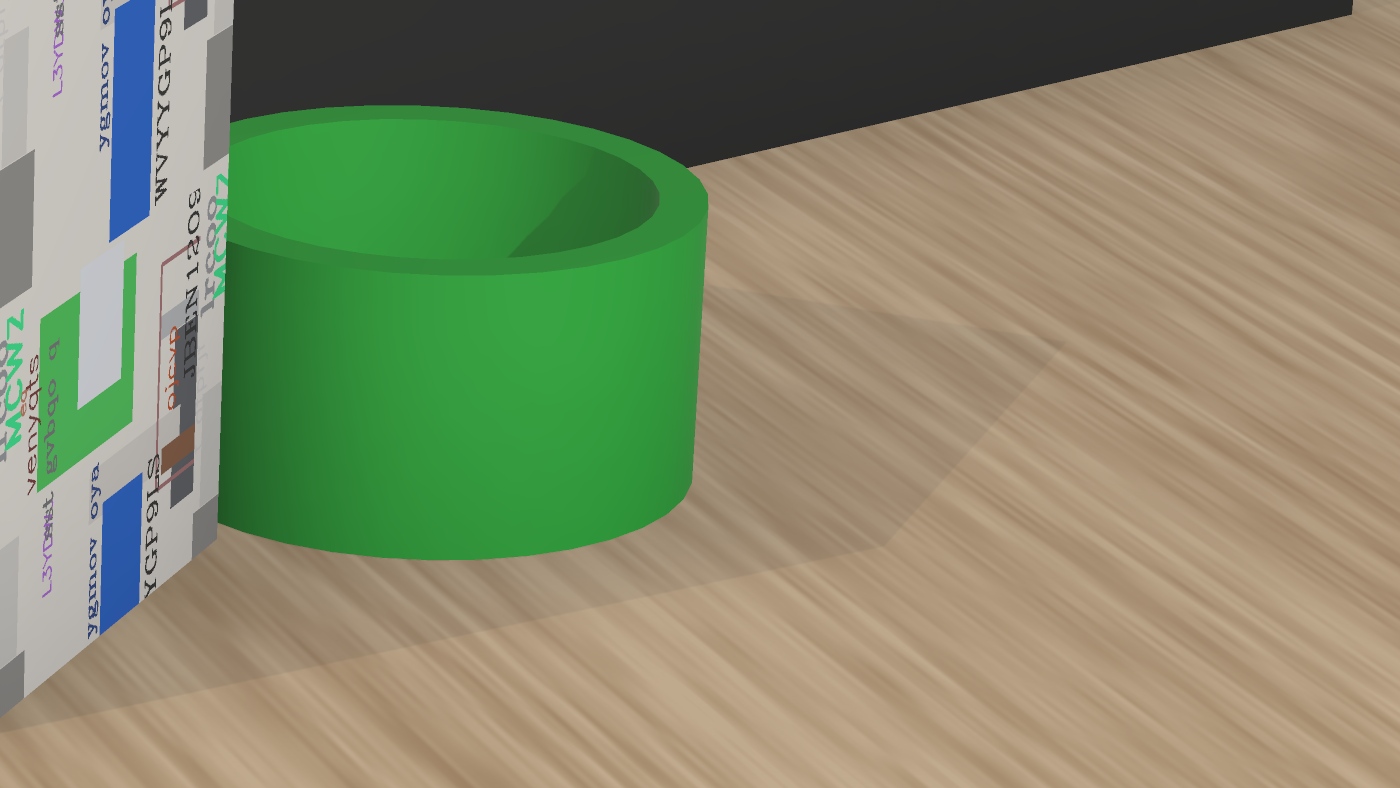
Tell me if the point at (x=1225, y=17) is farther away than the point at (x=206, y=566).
yes
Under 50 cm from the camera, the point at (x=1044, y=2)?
no
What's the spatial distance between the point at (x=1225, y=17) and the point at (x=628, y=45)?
Around 17.7 cm.
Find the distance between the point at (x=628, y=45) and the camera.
The point at (x=628, y=45) sits about 114.2 cm away.
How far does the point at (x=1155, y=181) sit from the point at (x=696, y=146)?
9.1 cm
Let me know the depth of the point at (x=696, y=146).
The depth is 116.3 cm.
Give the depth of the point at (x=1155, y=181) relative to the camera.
About 117.2 cm from the camera.
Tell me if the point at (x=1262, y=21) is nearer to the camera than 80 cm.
no
